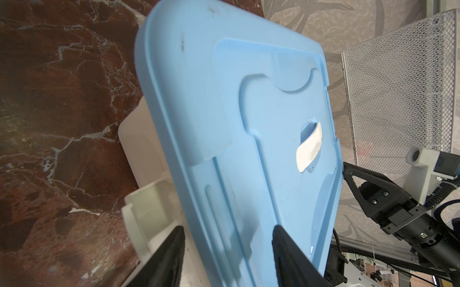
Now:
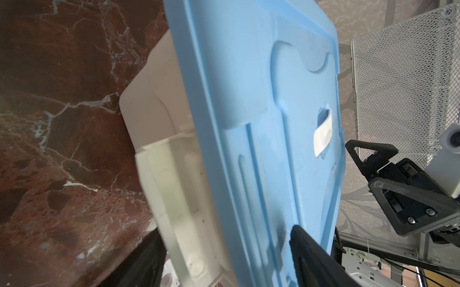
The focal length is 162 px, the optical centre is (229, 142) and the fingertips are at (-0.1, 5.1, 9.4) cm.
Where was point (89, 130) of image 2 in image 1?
[91, 160]
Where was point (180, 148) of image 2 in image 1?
[164, 189]
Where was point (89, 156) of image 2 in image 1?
[92, 183]
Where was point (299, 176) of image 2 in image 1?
[278, 195]
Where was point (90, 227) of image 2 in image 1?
[93, 249]
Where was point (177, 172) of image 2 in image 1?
[164, 209]
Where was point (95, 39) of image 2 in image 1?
[95, 77]
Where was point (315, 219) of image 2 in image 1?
[305, 229]
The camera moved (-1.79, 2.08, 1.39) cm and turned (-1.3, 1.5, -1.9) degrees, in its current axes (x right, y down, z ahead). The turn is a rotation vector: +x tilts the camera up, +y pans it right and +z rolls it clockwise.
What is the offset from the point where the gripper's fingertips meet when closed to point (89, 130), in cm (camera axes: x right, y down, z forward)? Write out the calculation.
Same point in image 1: (91, 160)
Lens distortion: small, but non-square pixels can throw off triangulation
Estimated depth ≈ 16.5 cm
Right of the camera ≈ -14.4 cm
Down from the camera ≈ -1.1 cm
From the fingertips = (right, down, depth) - fingertips = (-14.4, -1.1, 16.5) - (-0.1, 5.1, 9.4) = (-14.3, -6.2, 7.1) cm
Between the fingers? no
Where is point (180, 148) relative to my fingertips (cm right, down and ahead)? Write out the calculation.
Same point in image 1: (164, 189)
Lens distortion: small
Corrected for the turn = (164, 189) rotated by (1.3, -1.5, 1.9) degrees = (158, 183)
Shift in y = 183 - 148 = 35 px
Pixels from centre = 183 - 142 = 41 px
Depth = (focal length · move down - pixels from centre · move ahead) / shift = (162 · 2.08 - 41 · 1.39) / 35 = (336.96 - 56.99) / 35 = 279.97 / 35 = 8.0 cm
Right of the camera = (x - centre x) · depth / focal length = (180 - 229) · 8.0 / 162 = -2.4 cm
Down from the camera = (y - centre y) · depth / focal length = (148 - 142) · 8.0 / 162 = 0.3 cm
From the fingertips = (right, down, depth) - fingertips = (-2.4, 0.3, 8.0) - (-0.1, 5.1, 9.4) = (-2.3, -4.8, -1.4) cm
Between the fingers? no
